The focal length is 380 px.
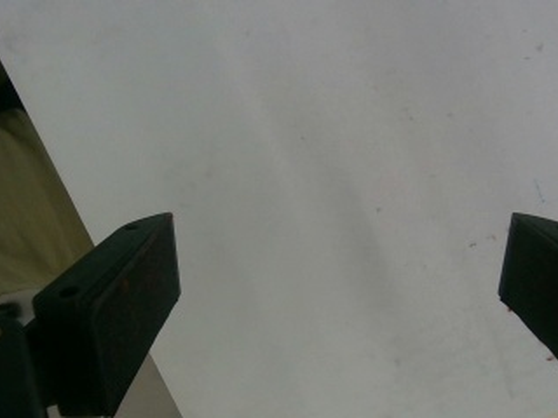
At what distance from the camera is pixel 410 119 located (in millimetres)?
205

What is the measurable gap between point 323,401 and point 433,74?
0.663 ft

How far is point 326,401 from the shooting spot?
0.753 feet

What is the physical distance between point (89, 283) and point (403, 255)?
181 millimetres

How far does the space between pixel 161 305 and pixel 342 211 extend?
0.472ft

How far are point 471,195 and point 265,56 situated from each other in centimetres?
13.9

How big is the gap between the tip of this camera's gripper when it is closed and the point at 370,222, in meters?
0.109

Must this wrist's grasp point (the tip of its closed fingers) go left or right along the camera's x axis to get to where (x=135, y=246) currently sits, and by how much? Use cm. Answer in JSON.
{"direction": "left", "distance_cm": 4.5}

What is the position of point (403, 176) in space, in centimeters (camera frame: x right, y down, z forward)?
(7.0, -1.8, 20.9)

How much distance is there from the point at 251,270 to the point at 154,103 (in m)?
0.113

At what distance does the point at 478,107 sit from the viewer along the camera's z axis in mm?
200

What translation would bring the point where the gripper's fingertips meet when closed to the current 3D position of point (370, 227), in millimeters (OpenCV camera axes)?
(37, 4, 103)

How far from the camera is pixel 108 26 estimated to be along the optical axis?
0.726 ft

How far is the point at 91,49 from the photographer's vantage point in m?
0.224

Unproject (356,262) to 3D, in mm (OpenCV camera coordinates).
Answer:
(45, 31, 218)

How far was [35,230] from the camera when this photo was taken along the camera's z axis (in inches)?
13.62

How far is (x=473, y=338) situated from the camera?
21.4 centimetres

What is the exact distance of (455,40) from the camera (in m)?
0.198

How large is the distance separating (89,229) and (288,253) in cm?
12.2

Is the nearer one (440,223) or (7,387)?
(7,387)

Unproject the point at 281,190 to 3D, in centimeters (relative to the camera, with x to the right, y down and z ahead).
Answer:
(0.2, -1.1, 21.9)

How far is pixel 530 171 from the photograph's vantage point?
0.656 feet

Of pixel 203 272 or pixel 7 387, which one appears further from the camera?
pixel 203 272

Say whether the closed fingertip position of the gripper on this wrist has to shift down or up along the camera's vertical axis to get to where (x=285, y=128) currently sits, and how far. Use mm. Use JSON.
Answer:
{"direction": "up", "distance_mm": 52}
